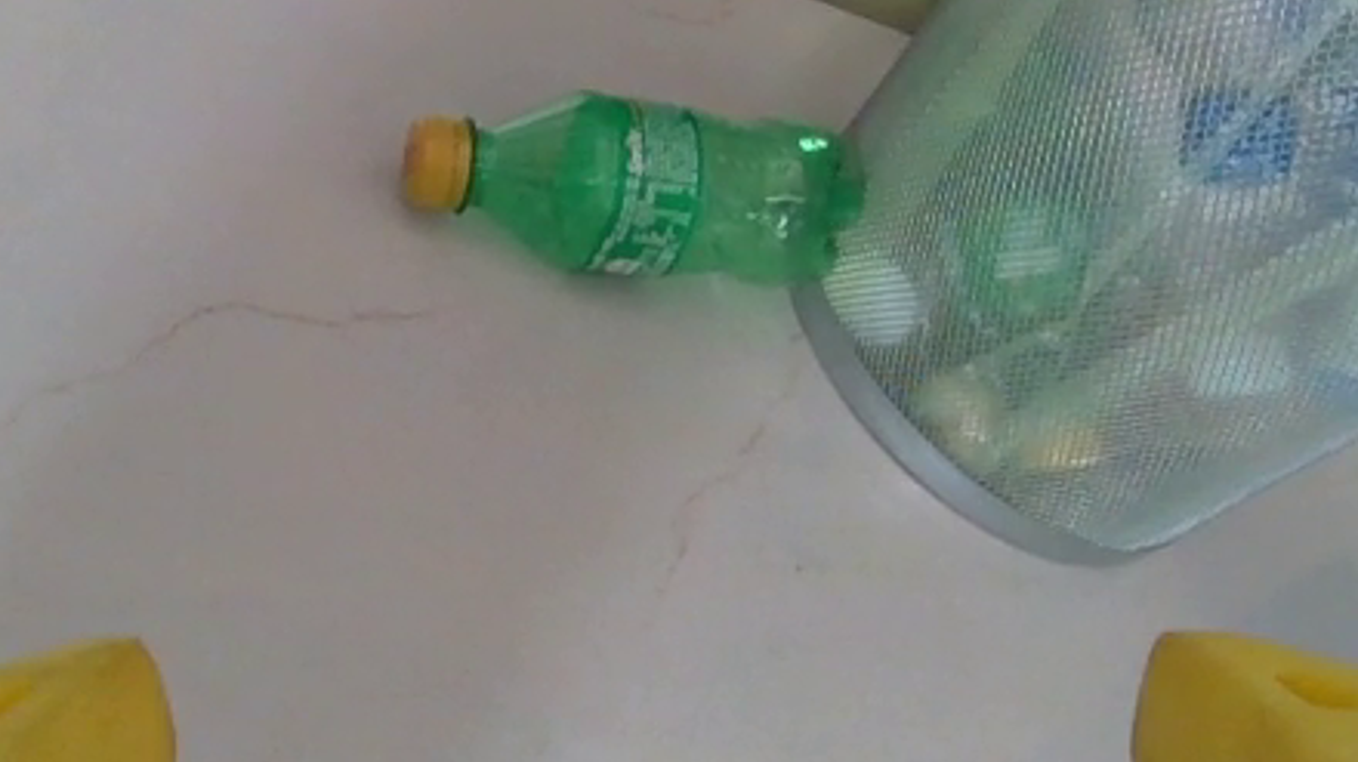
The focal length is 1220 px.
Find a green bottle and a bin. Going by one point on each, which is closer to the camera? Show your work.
Green bottle: pixel (646, 192), depth ≈ 39.8 cm
Bin: pixel (1248, 285), depth ≈ 36.1 cm
Compare the depths: 36.1 < 39.8
Closer to the camera: bin
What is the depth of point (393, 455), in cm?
34.3
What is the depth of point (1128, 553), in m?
0.465
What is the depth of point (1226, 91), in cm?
34.0
